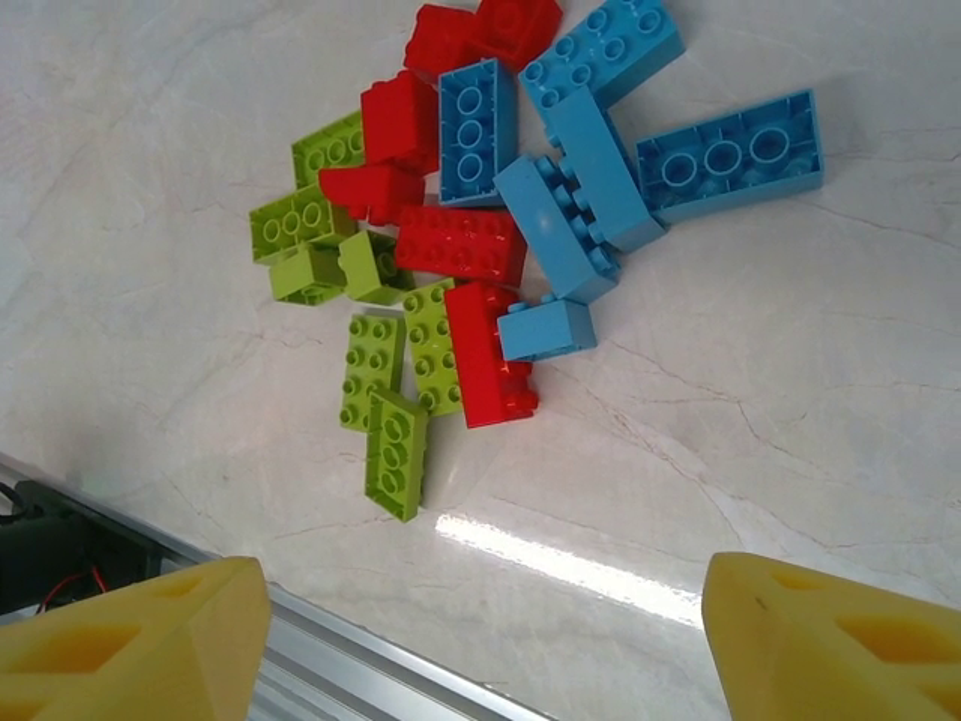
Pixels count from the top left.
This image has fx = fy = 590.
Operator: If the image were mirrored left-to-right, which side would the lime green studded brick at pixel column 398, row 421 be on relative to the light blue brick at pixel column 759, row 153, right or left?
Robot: right
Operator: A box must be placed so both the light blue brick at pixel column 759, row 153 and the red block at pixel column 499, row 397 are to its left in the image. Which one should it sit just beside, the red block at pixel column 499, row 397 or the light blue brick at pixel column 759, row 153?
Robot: the light blue brick
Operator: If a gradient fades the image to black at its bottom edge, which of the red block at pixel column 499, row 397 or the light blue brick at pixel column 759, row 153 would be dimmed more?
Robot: the red block
